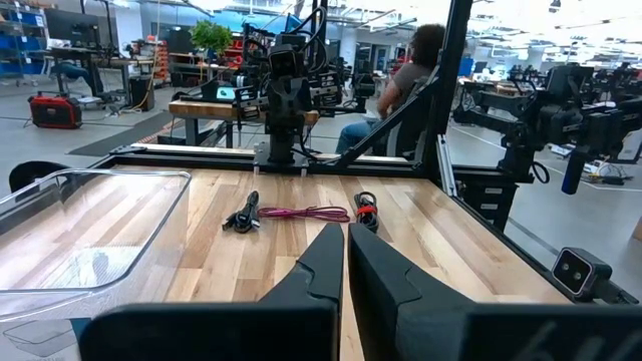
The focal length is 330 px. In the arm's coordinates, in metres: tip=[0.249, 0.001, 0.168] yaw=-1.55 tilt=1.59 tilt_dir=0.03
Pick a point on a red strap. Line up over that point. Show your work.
Red strap: at (368, 209)
Spot straight below the gripper: below the picture
Error right in the picture ≈ 0.074 m
Error up in the picture ≈ 0.398 m
Picture right, in the arm's axes = (cos(yaw), sin(yaw)) = (cos(-1.55), sin(-1.55)) = (0.021, -1.000)
Picture up, in the arm's axes = (-sin(yaw), cos(yaw)) = (1.000, 0.021)
Move = error right * picture right + error up * picture up = 0.074 * (0.021, -1.000) + 0.398 * (1.000, 0.021) = (0.400, -0.066) m
Goal = tip + move = (0.249, 0.001) + (0.400, -0.066) = (0.649, -0.065) m
Distance to move = sqrt(0.400^2 + (-0.066)^2) = 0.405 m
Lined up before moving (within 0.02 m)? 0.405 >= 0.02, so no
